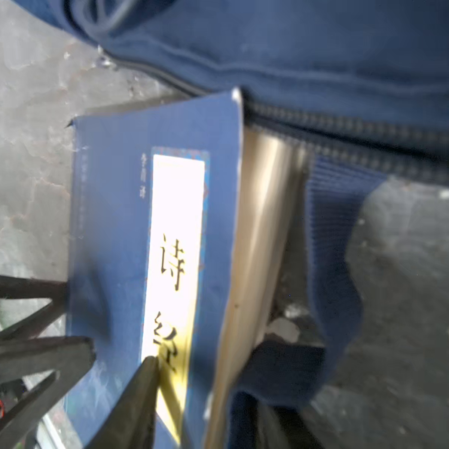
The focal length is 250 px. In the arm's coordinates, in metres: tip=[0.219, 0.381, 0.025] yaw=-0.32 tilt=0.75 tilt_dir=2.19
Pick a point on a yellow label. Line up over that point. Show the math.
Yellow label: pixel (178, 173)
Spot straight below the gripper: (201, 368)
Gap right in the image ~ -0.003 m
Gap up in the image ~ 0.067 m
Image right, in the arm's axes = (cos(yaw), sin(yaw)) = (cos(-0.32), sin(-0.32)) = (0.949, -0.315)
Image up, in the arm's axes = (-sin(yaw), cos(yaw)) = (0.315, 0.949)
Move = gap right * image right + gap up * image up = -0.003 * (0.949, -0.315) + 0.067 * (0.315, 0.949) = (0.018, 0.065) m
Target = tip + move = (0.219, 0.381) + (0.018, 0.065) = (0.237, 0.446) m
Length of the move = sqrt(0.018**2 + 0.065**2) = 0.067 m
Already lined up (within 0.02 m)? 0.067 >= 0.02, so no
